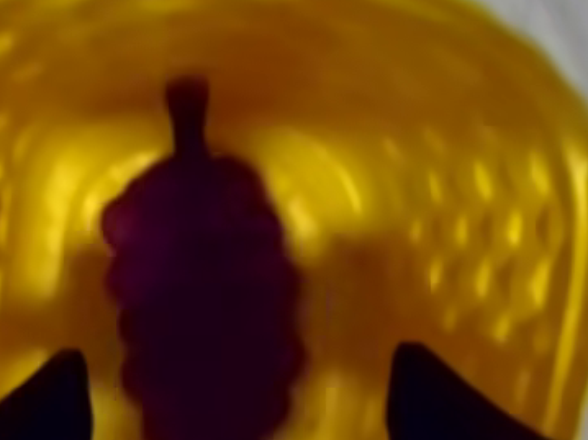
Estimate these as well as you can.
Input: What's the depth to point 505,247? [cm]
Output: The photo places point 505,247 at a depth of 19.0 cm.
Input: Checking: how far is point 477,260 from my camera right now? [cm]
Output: The distance from the camera to point 477,260 is 20.1 cm.
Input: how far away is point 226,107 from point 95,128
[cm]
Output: A string stretched from point 95,128 to point 226,107 would measure 4.6 cm.
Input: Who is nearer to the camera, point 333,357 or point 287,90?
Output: Looking at point 333,357 and point 287,90, what sits nearer the lens is point 287,90.
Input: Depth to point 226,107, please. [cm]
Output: The distance from the camera to point 226,107 is 21.6 cm.
